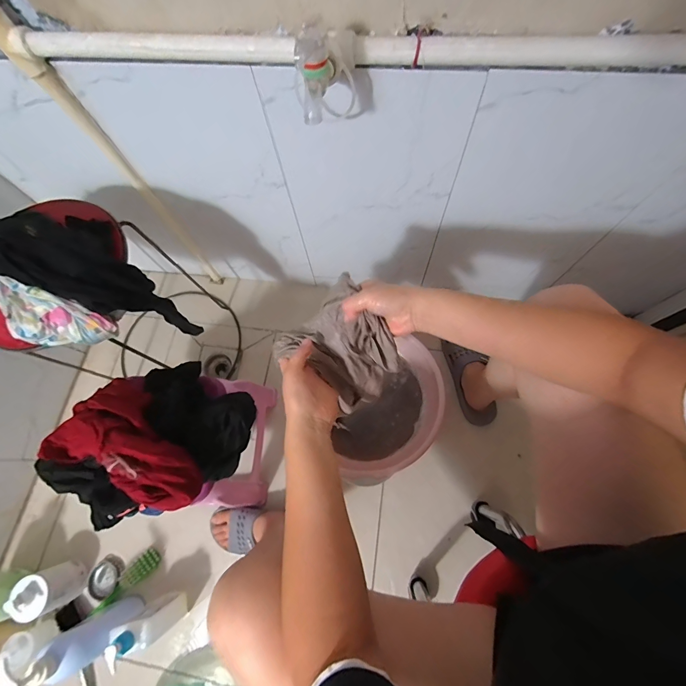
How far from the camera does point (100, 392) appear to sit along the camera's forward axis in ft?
1.620

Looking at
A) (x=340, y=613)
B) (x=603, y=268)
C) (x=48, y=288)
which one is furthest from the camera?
(x=603, y=268)

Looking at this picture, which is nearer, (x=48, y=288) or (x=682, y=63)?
(x=682, y=63)

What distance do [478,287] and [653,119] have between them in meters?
0.445

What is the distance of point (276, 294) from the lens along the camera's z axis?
1.058 m

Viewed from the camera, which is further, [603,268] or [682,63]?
[603,268]

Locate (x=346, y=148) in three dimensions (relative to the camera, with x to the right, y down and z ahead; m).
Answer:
(0.006, -0.312, 0.537)

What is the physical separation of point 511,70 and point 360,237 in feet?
1.363

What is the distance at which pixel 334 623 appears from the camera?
29.2 centimetres

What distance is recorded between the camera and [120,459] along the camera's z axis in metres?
0.447

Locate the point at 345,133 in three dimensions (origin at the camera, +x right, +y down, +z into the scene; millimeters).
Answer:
(3, -322, 513)

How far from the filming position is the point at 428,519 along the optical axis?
0.820m

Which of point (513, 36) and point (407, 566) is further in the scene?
point (407, 566)

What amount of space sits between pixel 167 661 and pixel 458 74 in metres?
1.220

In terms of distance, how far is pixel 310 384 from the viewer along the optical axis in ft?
1.390

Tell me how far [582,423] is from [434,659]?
32.7 centimetres

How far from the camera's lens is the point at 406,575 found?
790mm

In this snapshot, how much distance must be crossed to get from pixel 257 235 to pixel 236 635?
74.2cm

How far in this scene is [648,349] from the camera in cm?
30.1

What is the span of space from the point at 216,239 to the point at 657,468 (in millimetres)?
924

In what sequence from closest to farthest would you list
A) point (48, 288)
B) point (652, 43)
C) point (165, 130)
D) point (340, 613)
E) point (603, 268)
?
point (340, 613)
point (652, 43)
point (48, 288)
point (165, 130)
point (603, 268)

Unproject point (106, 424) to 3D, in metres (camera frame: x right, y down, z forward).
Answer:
(-0.322, 0.110, 0.454)

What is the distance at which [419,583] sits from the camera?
2.324 feet
